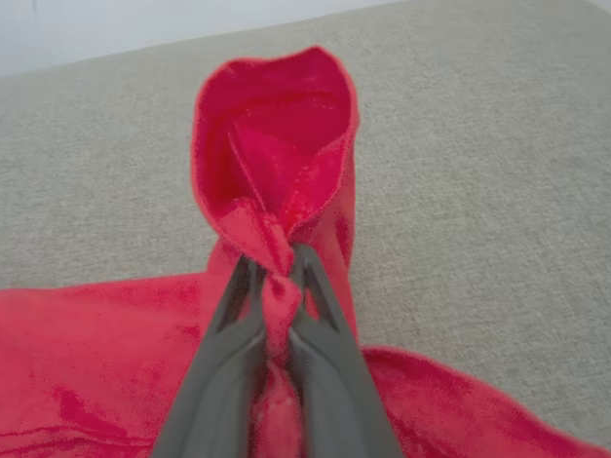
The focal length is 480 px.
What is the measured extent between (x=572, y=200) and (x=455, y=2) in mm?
240

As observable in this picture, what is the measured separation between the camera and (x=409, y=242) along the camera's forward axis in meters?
0.21

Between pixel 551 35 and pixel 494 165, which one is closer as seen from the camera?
pixel 494 165

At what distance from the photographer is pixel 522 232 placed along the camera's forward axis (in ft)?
0.68

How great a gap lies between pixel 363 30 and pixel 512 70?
114 mm

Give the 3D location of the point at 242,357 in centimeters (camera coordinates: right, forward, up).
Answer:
(-1.0, 7.4, -2.0)

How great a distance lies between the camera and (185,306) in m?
0.17

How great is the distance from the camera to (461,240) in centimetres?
20.6

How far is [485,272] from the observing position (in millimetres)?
195

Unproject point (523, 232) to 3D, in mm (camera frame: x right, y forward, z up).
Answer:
(93, 206, -1)

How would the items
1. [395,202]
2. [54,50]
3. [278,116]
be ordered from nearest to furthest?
1. [278,116]
2. [395,202]
3. [54,50]

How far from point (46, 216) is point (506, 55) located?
0.950 feet

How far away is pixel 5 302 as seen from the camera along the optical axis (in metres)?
0.17

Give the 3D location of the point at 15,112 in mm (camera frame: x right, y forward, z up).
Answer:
(-198, 315, 79)

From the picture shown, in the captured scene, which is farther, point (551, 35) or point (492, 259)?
point (551, 35)

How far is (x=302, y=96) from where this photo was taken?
11.3cm

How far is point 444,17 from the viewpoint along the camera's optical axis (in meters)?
0.36

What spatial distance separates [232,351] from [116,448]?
0.10m

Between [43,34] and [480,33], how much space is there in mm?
463

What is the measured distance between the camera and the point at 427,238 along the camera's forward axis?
0.681 feet

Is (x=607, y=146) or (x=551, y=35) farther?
(x=551, y=35)

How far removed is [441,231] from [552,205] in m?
0.05

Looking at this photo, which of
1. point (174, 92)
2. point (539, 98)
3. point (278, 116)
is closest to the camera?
point (278, 116)
